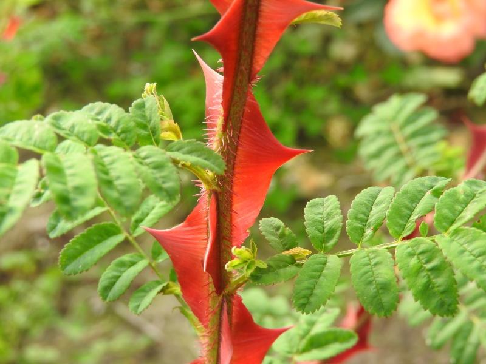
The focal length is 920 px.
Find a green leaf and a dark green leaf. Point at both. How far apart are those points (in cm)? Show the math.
Green leaf: at (428, 276), depth ≈ 15.5 cm
Dark green leaf: at (89, 247), depth ≈ 17.6 cm
Difference in the image plane ≈ 6.1 cm
Depth difference = 17.6 - 15.5 = 2.1 cm
Distance = √(difference in the image plane² + depth difference²) = √(6.1² + 2.1²) = 6.5 cm
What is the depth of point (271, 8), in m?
0.146
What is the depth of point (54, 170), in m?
0.136
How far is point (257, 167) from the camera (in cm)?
15.9
